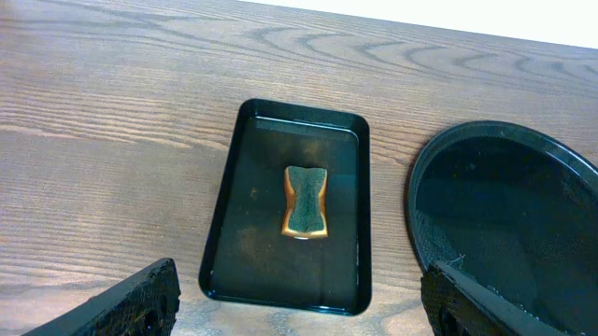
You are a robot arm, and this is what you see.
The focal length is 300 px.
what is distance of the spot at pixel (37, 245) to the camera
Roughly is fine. Estimated at 34 cm.
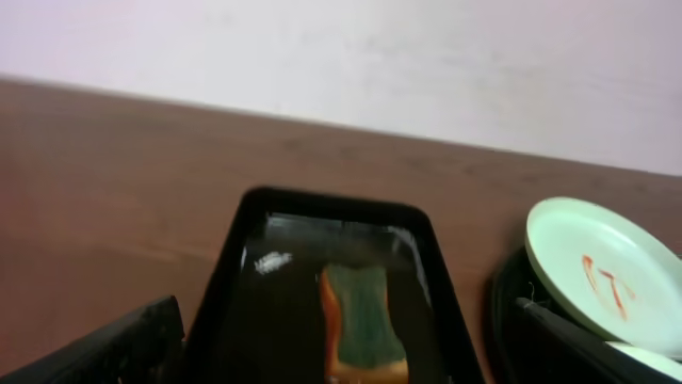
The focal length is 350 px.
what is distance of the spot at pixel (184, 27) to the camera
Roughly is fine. Estimated at 52 cm.
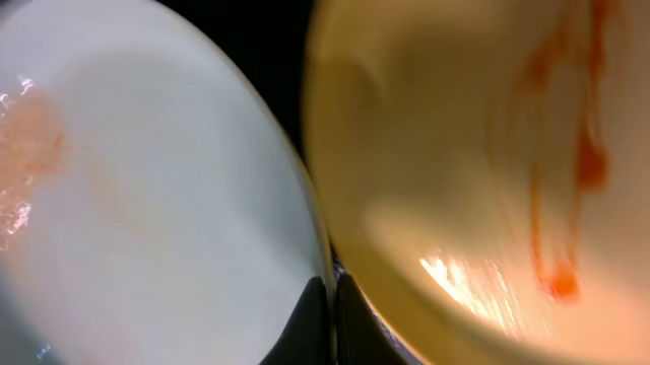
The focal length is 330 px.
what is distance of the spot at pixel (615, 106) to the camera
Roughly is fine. Estimated at 9 cm.
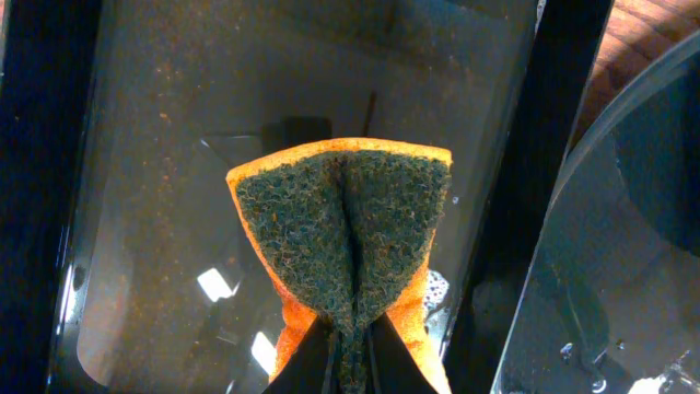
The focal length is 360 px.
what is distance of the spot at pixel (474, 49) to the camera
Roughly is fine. Estimated at 16 cm.
